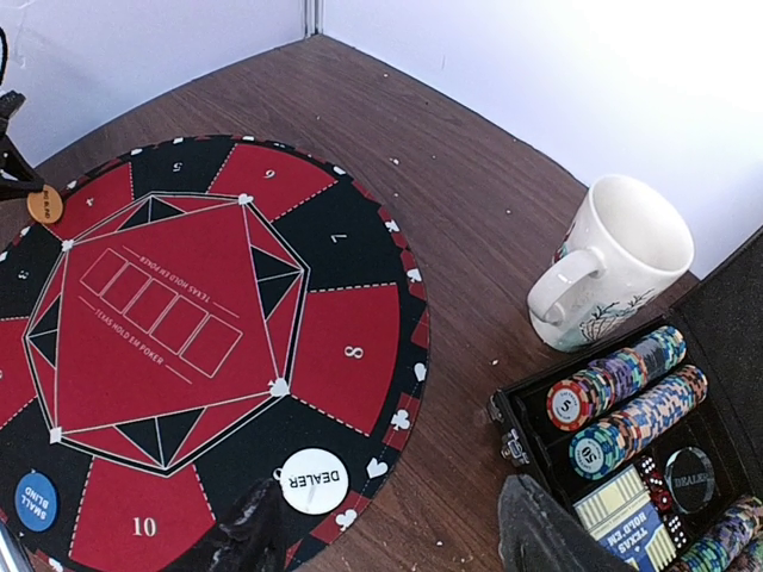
### Find the gripper-frame vertical offset from the pointing axis to the cream mug near (608, 267). Measure in centimeters. Format: JSON Count down as positive.
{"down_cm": -0.3}

### Please say distance from gripper finger tip until the black case near (719, 316). Measure in centimeters. Format: JSON
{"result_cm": 36.1}

### Measured only along the gripper's pointing direction, how far away from the fingertips is the cream mug near (608, 267), in centimeters? Format: JSON
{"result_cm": 15.6}

### In which direction and by how much should the end effector translate sideways to align with the cream mug near (608, 267), in centimeters? Format: JSON Use signs: + is right.
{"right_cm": 14.1}

